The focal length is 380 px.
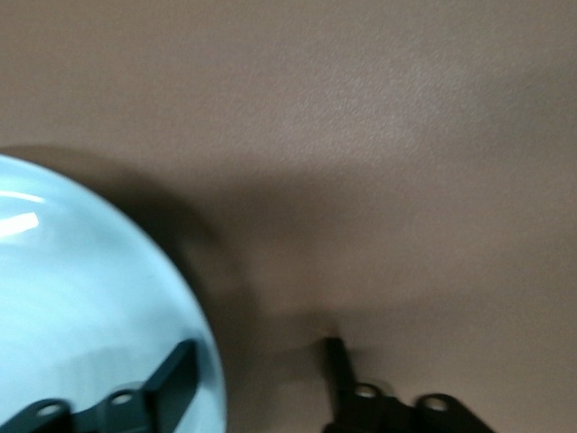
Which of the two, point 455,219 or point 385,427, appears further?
point 455,219

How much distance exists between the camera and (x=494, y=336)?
5.94 inches

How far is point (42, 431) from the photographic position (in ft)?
0.31

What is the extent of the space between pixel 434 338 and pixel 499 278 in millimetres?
35

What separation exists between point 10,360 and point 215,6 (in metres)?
0.16

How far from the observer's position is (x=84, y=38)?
0.14m

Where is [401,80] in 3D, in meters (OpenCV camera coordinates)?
(0.041, -0.050, 0.137)

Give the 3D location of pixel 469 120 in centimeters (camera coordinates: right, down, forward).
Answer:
(6.7, -3.5, 13.9)

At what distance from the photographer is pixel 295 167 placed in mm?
142

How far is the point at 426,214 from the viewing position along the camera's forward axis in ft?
0.47

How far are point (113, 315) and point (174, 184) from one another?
0.06 meters

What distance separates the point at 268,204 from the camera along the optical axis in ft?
0.47

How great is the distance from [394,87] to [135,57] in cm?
9.5

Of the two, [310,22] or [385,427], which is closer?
[385,427]

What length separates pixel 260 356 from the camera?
0.502 feet

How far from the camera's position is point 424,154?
0.463ft

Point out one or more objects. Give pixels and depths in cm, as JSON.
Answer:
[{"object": "plate", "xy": [69, 307], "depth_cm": 14.4}]

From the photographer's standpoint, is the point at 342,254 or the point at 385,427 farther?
the point at 342,254
